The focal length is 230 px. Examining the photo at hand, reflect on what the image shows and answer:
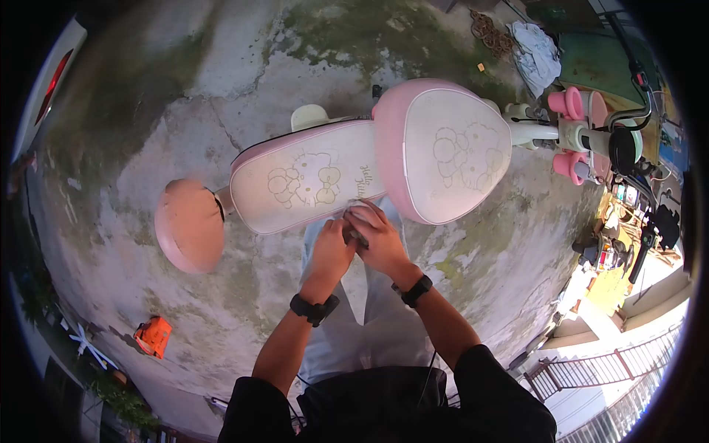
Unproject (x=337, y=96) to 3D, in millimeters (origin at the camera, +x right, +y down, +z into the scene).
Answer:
(-55, -540, 851)

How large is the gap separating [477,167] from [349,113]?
28.29 inches

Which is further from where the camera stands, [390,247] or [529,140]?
[529,140]

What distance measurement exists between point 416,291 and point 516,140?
0.941 metres

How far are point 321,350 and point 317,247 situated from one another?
26.9 centimetres

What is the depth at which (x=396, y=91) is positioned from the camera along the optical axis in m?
0.313

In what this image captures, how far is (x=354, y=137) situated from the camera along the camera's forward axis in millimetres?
399

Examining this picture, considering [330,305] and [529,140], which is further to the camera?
[529,140]

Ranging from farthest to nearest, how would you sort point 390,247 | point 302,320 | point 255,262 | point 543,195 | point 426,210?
1. point 543,195
2. point 255,262
3. point 390,247
4. point 426,210
5. point 302,320

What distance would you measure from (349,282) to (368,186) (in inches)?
37.93

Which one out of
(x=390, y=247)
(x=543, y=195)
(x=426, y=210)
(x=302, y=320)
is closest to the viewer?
(x=302, y=320)

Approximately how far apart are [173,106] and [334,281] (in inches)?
42.03

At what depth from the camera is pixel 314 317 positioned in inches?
14.18

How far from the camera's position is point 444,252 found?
1.367 metres

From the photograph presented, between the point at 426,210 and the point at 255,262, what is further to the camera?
the point at 255,262

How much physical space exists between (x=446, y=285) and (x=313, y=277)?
142.3 cm

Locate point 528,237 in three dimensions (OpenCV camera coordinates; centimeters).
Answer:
(159.8, 12.6, 158.6)

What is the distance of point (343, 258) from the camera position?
38.0 centimetres

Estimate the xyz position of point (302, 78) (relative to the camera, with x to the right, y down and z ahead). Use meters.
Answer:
(-0.199, -0.596, 0.778)

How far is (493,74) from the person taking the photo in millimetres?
863

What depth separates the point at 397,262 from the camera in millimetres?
394

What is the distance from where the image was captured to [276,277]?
3.956 feet

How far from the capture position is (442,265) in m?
1.434
